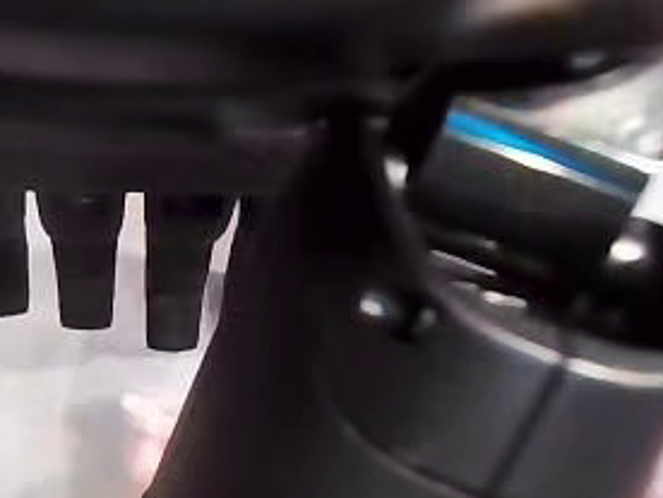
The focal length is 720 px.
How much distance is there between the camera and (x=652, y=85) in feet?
0.199

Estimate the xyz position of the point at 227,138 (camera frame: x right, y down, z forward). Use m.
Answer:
(-0.009, -0.010, 0.065)

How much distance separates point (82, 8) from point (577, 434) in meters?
0.044

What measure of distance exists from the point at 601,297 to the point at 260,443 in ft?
0.095

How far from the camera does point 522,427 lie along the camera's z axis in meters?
0.053

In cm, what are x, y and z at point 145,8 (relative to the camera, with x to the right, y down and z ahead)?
(-1.3, -1.6, 4.9)

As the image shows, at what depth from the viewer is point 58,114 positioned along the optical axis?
58 millimetres

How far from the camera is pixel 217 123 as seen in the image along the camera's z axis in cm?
6.2

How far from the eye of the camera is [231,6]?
5.0 centimetres

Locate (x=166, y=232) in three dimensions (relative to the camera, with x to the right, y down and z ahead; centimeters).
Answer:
(-2.9, -0.3, 12.6)

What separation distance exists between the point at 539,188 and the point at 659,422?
18 millimetres

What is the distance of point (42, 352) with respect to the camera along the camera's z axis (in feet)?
0.893

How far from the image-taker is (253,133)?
65mm

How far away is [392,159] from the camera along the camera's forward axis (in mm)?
60

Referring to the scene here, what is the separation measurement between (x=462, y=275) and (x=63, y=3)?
0.036 m

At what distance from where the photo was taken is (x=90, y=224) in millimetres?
134

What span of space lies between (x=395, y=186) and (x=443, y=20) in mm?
12
